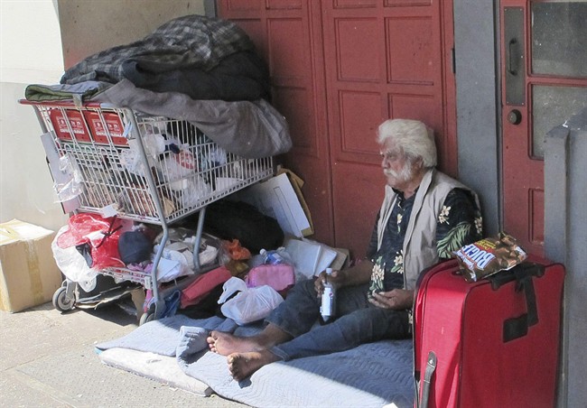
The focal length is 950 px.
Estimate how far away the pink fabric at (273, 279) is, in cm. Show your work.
Edge pixels: (245, 279), (295, 279)
True size ≈ 28.3 cm
Apparent size = 295 - 245 = 50 px
Depth = focal length * true size / apparent size = 950 * 28.3 / 50 = 537.7 cm
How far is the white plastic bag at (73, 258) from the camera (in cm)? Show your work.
Edge pixels: (56, 233), (92, 290)
True size ≈ 40.5 cm
Apparent size = sqrt((92 - 56)^2 + (290 - 233)^2) = 67 px
Depth = focal length * true size / apparent size = 950 * 40.5 / 67 = 574.3 cm
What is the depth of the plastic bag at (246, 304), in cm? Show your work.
Edge pixels: (218, 300), (283, 300)
True size ≈ 35.1 cm
Apparent size = 283 - 218 = 65 px
Depth = focal length * true size / apparent size = 950 * 35.1 / 65 = 513.0 cm
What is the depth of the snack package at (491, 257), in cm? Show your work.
Edge pixels: (459, 269), (522, 247)
True size ≈ 25.2 cm
Apparent size = sqrt((522 - 459)^2 + (269 - 247)^2) = 67 px
Depth = focal length * true size / apparent size = 950 * 25.2 / 67 = 357.3 cm
